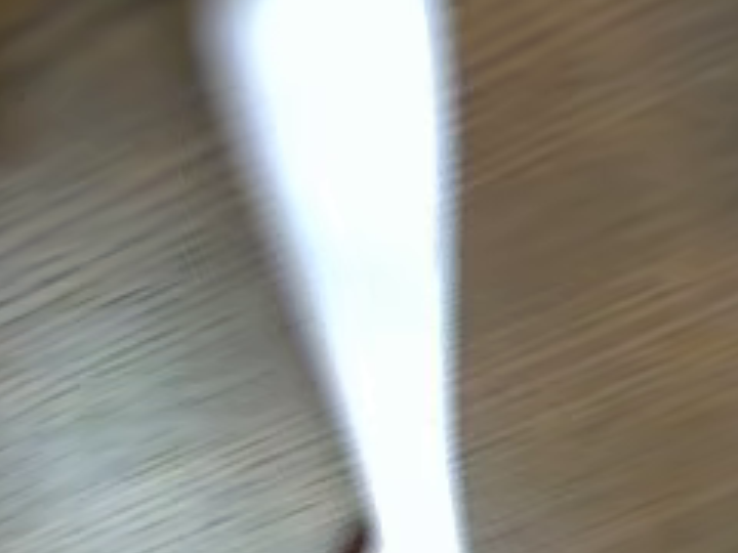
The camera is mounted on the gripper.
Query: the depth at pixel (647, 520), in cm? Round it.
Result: Roughly 16 centimeters
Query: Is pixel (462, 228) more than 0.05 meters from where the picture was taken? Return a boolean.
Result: True
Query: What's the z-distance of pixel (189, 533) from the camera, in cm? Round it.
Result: Roughly 15 centimeters
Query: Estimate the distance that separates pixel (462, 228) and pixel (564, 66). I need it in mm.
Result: Roughly 23 millimeters
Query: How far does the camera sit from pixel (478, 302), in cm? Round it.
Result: Roughly 13 centimeters
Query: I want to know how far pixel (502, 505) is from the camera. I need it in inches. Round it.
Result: Roughly 6 inches
